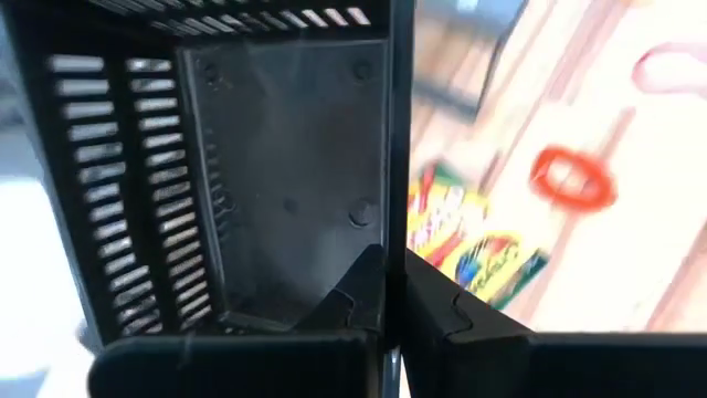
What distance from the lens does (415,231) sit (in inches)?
10.59

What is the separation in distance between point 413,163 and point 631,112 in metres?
0.166

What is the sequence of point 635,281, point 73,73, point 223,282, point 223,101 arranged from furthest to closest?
1. point 635,281
2. point 223,282
3. point 223,101
4. point 73,73

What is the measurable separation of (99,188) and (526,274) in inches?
10.44

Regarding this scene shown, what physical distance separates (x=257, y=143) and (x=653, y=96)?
0.290 meters

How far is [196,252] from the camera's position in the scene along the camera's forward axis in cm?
17.7

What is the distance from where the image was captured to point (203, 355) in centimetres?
3.5

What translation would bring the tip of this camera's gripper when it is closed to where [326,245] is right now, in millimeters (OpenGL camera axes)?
(-24, -1, -56)

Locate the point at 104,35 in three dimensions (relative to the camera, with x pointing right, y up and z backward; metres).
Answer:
(-0.095, 0.063, -0.133)

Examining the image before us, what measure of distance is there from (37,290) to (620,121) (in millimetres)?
592

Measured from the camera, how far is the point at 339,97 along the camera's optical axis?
0.483ft

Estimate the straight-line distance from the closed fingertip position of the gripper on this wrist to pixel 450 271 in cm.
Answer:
16.6

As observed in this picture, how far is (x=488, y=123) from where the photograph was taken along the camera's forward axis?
291 mm

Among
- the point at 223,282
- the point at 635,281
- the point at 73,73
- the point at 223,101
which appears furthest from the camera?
the point at 635,281

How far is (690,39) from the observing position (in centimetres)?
26.1

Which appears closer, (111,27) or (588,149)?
(111,27)

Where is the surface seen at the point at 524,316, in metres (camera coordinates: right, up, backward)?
(0.128, -0.087, -0.272)

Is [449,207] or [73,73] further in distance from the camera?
[449,207]

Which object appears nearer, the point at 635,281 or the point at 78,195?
the point at 78,195

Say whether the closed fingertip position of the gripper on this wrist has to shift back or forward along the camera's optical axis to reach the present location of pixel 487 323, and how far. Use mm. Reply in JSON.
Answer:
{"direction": "back", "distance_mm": 49}

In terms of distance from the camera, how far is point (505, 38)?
293mm

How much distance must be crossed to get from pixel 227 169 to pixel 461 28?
0.241 meters

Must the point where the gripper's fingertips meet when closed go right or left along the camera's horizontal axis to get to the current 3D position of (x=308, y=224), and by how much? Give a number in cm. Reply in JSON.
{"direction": "left", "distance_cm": 3.2}

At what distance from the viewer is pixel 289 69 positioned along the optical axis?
0.149m

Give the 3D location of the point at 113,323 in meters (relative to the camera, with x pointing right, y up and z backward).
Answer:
(-0.097, -0.048, -0.142)

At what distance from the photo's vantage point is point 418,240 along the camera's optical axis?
0.268 meters

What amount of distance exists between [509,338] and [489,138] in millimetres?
274
